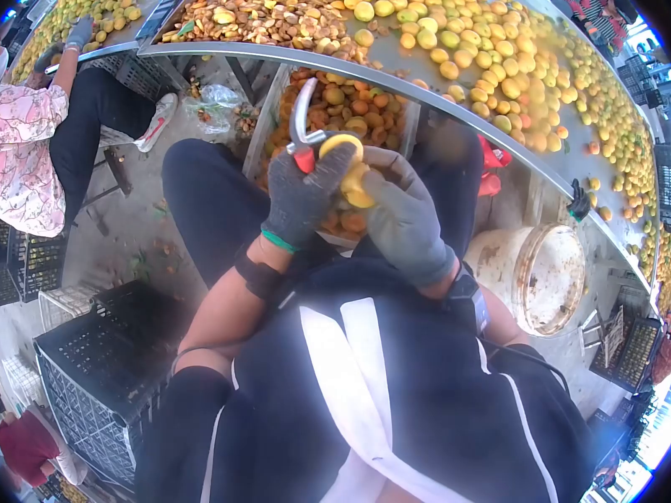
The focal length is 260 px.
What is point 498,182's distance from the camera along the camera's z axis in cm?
68.4

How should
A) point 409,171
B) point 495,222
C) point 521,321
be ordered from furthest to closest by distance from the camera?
point 495,222 > point 521,321 > point 409,171

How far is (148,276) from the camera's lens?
0.77 m

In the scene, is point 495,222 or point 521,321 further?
point 495,222

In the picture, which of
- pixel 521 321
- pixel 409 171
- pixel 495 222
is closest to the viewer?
pixel 409 171

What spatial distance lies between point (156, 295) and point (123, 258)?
0.665ft

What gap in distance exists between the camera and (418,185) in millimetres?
245

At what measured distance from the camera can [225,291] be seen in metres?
0.28

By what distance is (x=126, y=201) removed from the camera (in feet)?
2.34

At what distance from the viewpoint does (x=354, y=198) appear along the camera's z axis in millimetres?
256

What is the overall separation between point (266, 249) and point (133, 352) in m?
0.56

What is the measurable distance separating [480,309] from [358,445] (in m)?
0.18

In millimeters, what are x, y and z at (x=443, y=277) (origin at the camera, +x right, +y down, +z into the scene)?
(115, 27, 257)

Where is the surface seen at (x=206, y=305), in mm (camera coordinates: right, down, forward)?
(-155, 65, 279)

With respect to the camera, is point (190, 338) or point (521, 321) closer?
point (190, 338)

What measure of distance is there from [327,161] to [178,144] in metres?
0.28

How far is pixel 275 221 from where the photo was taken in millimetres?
261

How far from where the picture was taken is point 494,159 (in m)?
0.67

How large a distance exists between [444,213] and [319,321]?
0.847ft

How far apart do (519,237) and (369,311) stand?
601 mm

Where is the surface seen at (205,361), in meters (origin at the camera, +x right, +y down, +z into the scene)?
(-0.146, 0.126, 0.247)

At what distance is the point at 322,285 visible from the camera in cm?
31.7
